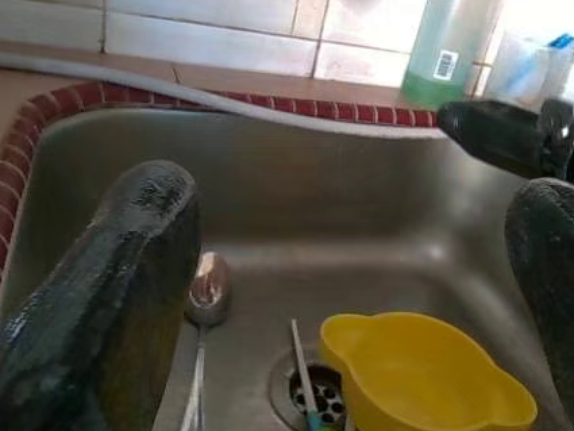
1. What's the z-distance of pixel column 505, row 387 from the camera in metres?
It's about 0.371 metres away.
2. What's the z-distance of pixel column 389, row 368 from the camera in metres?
It's about 0.378 metres away.
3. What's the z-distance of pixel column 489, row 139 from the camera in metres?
It's about 0.252 metres away.
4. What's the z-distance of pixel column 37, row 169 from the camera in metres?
It's about 0.325 metres away.
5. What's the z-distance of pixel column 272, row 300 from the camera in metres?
It's about 0.474 metres away.
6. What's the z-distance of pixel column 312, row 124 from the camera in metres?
It's about 0.439 metres away.
